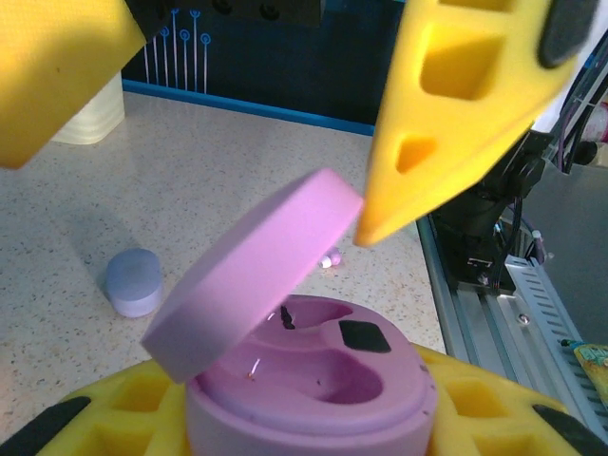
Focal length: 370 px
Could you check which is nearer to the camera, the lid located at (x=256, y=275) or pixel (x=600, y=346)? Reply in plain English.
Of the two, the lid located at (x=256, y=275) and pixel (x=600, y=346), the one nearest the camera is the lid located at (x=256, y=275).
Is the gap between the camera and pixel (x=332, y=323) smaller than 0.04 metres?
no
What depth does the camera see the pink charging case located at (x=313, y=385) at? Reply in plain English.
Measured from the camera, the pink charging case located at (x=313, y=385) is 60 millimetres away.
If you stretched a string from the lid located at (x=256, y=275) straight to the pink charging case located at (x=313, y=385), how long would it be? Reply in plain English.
The estimated distance from the pink charging case located at (x=313, y=385) to the lid located at (x=256, y=275) is 26 millimetres.
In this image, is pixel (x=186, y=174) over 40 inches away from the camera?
no
